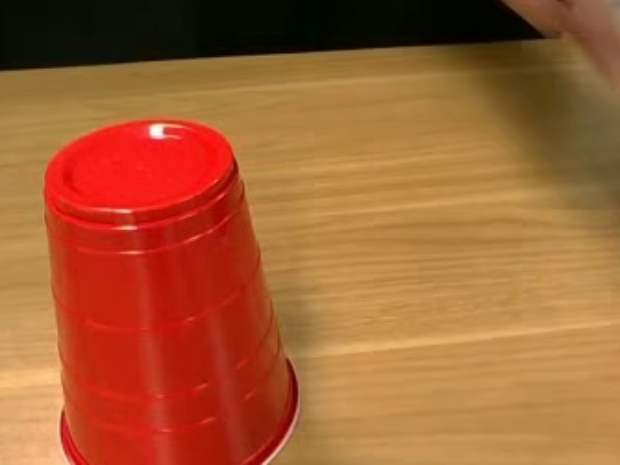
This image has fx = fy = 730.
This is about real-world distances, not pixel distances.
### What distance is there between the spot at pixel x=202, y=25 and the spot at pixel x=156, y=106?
Somewhere around 13.3 centimetres.

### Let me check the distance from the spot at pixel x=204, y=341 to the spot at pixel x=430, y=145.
approx 27.3 centimetres

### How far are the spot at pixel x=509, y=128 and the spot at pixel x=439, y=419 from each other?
26.1 centimetres

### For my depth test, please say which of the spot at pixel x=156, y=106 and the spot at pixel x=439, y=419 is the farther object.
the spot at pixel x=156, y=106

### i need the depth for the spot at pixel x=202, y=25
Looks like 62.7 centimetres.

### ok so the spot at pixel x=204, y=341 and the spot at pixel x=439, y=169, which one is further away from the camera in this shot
It's the spot at pixel x=439, y=169.

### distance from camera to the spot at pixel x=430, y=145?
I'd say 47.3 centimetres.

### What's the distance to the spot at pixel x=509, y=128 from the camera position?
The spot at pixel x=509, y=128 sits about 49.0 centimetres away.

